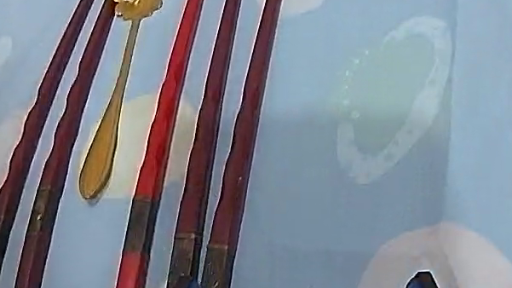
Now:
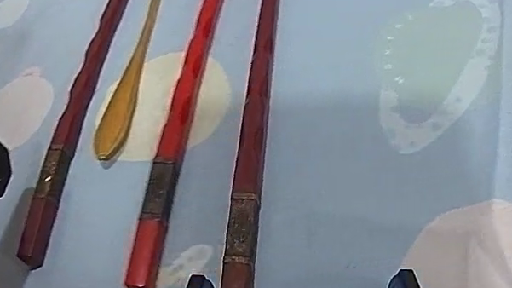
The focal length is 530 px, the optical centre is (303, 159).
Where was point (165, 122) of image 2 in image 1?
[143, 162]
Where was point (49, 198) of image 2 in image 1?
[41, 235]
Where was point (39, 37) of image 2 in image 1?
[23, 81]
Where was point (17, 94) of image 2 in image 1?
[5, 136]
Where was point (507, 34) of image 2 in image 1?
[457, 64]
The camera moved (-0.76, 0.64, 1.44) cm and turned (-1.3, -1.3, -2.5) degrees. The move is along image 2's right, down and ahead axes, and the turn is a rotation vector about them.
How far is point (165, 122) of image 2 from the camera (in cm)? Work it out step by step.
Match in image 1: (143, 162)
Lens distortion: too large to triangulate
Depth: about 16.3 cm
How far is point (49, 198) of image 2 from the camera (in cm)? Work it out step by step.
Match in image 1: (41, 235)
Lens distortion: too large to triangulate
Depth: about 15.3 cm
